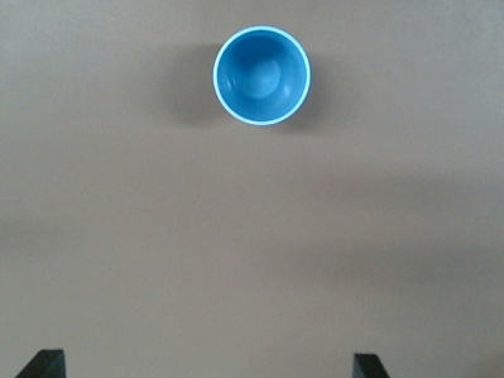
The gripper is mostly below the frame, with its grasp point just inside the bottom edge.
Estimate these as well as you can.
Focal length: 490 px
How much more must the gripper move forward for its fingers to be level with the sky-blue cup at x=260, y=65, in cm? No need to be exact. 35 cm
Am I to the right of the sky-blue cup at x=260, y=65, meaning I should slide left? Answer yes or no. no
